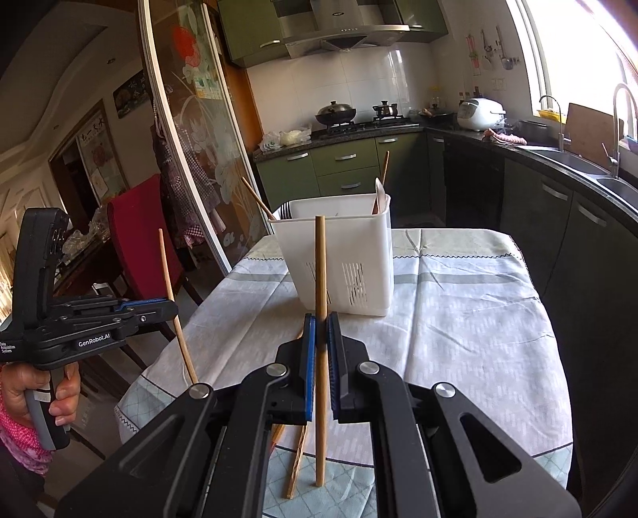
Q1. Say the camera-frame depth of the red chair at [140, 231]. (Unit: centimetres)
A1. 86.9 centimetres

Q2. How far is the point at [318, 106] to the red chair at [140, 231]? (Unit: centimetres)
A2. 176.0 centimetres

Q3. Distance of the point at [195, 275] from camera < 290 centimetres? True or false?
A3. True

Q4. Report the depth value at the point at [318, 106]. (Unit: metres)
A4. 1.844 metres

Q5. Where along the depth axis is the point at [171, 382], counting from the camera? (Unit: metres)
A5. 0.301 metres

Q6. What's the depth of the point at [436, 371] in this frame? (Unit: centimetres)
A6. 23.8 centimetres

